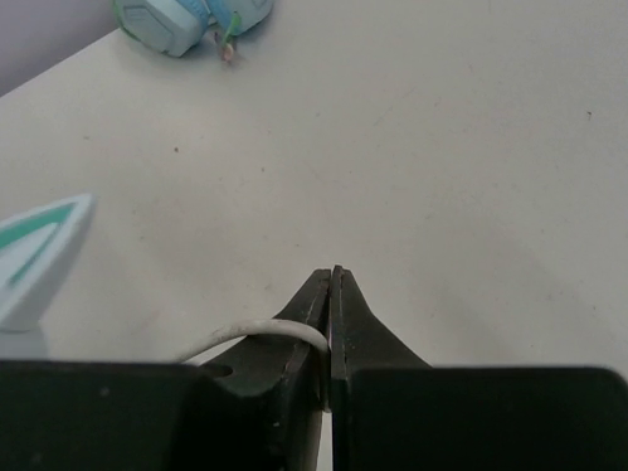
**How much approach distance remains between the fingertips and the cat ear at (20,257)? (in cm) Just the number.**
0.8

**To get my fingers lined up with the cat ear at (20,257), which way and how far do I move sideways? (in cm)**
9.9 to the left

